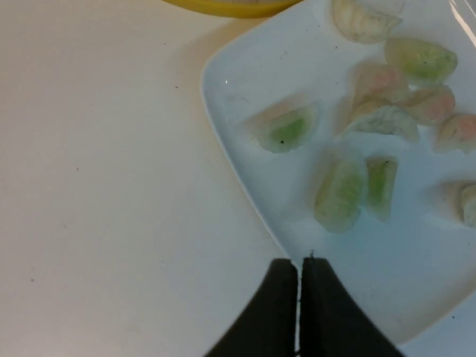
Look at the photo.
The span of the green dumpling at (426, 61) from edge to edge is 31 millimeters.
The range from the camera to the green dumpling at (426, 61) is 348 millimeters.
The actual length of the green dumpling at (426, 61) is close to 52 millimeters.
